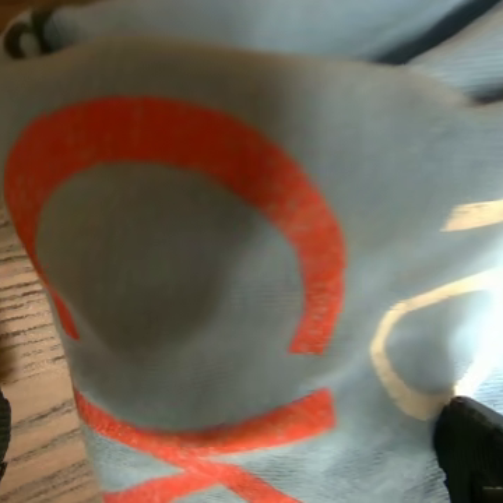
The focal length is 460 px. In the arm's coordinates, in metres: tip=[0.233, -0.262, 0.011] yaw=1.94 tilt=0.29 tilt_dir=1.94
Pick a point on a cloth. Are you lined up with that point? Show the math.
Cloth: at (199, 252)
Going straight down, the gripper lands at: (221, 412)
Gap right in the picture ~ -0.007 m
Gap up in the picture ~ 0.045 m
Picture right, in the arm's axes = (cos(yaw), sin(yaw)) = (cos(1.94), sin(1.94)) = (-0.361, 0.933)
Picture up, in the arm's axes = (-sin(yaw), cos(yaw)) = (-0.933, -0.361)
Move = gap right * picture right + gap up * picture up = -0.007 * (-0.361, 0.933) + 0.045 * (-0.933, -0.361) = (-0.039, -0.023) m
Target = tip + move = (0.233, -0.262) + (-0.039, -0.023) = (0.194, -0.285) m
Distance to move = sqrt((-0.039)**2 + (-0.023)**2) = 0.045 m
Lined up (within 0.02 m)? 0.045 >= 0.02, so no
